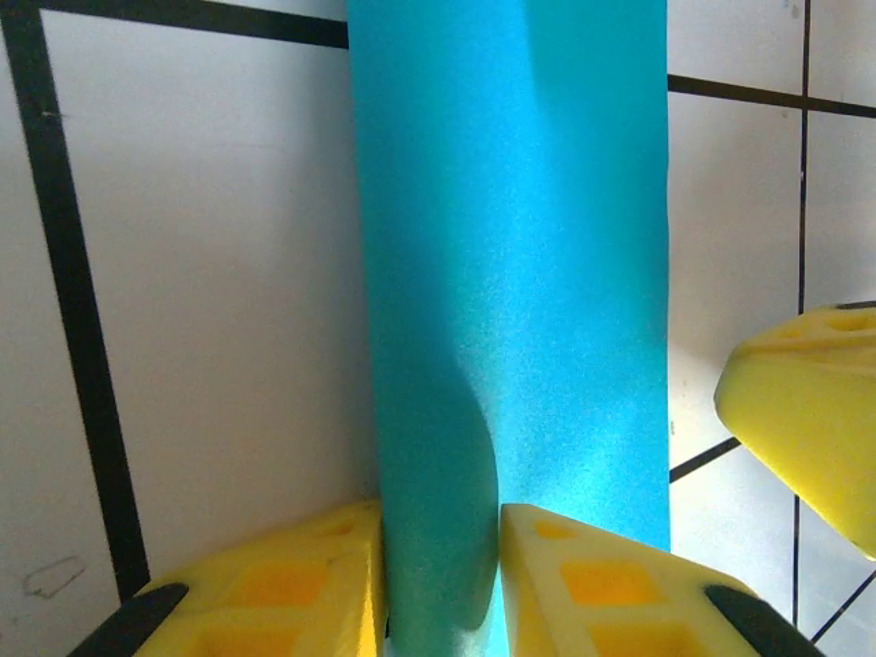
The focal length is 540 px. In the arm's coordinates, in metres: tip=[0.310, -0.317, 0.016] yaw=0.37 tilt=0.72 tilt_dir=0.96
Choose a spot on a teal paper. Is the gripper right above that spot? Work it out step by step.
Teal paper: at (570, 112)
Where the gripper would land: (443, 528)
Offset right in the picture ≈ 0.025 m
Offset up in the picture ≈ 0.074 m
Picture right, in the arm's axes = (cos(yaw), sin(yaw)) = (cos(0.37), sin(0.37)) = (0.932, 0.362)
Picture up, in the arm's axes = (-sin(yaw), cos(yaw)) = (-0.362, 0.932)
Move = offset right × picture right + offset up × picture up = 0.025 × (0.932, 0.362) + 0.074 × (-0.362, 0.932) = (-0.003, 0.078) m
Target = tip + move = (0.310, -0.317) + (-0.003, 0.078) = (0.307, -0.239) m
Length of the move = √((-0.003)² + 0.078²) = 0.078 m
Lined up (within 0.02 m)? 0.078 ≥ 0.02, so no
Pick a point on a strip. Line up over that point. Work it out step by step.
Strip: at (22, 26)
Where the gripper would land: (443, 528)
Offset right in the picture ≈ -0.054 m
Offset up in the picture ≈ 0.073 m
Picture right, in the arm's axes = (cos(yaw), sin(yaw)) = (cos(0.37), sin(0.37)) = (0.932, 0.362)
Picture up, in the arm's axes = (-sin(yaw), cos(yaw)) = (-0.362, 0.932)
Move = offset right × picture right + offset up × picture up = -0.054 × (0.932, 0.362) + 0.073 × (-0.362, 0.932) = (-0.077, 0.048) m
Target = tip + move = (0.310, -0.317) + (-0.077, 0.048) = (0.233, -0.269) m
Length of the move = √((-0.077)² + 0.048²) = 0.091 m
Already lined up (within 0.02 m)? 0.091 ≥ 0.02, so no
